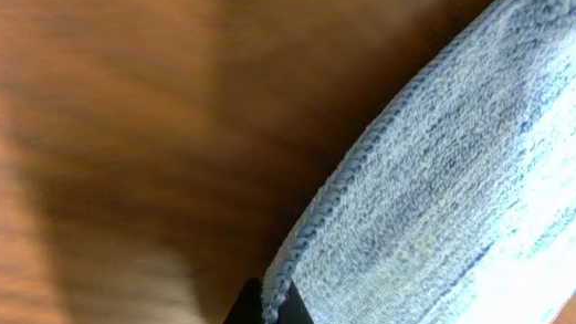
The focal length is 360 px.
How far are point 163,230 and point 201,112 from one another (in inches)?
1.13

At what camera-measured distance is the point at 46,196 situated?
0.06 metres

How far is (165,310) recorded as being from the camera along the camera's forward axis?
89 millimetres

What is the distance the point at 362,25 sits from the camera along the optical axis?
3.56 inches

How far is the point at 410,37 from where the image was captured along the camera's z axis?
101 millimetres

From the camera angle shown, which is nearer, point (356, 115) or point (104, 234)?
point (104, 234)

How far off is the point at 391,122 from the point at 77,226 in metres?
0.08

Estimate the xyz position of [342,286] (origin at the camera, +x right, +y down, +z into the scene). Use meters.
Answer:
(0.016, 0.038, 0.107)

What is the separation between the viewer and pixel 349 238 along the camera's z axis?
0.10 metres

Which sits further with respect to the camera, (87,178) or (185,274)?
(185,274)

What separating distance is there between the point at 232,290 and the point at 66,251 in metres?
0.05

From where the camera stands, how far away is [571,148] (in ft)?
0.49

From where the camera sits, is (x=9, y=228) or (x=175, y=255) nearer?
(x=9, y=228)

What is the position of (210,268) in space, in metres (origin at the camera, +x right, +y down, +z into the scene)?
(-0.020, 0.028, 0.092)

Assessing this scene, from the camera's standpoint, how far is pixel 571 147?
0.15 meters

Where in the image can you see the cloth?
(469, 198)

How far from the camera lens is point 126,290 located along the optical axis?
0.264 ft

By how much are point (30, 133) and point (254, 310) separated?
0.180 ft
